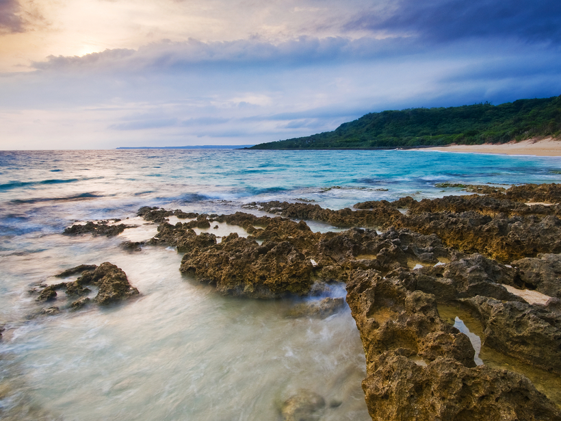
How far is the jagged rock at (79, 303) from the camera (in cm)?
525.4
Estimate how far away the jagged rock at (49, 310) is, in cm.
512.1
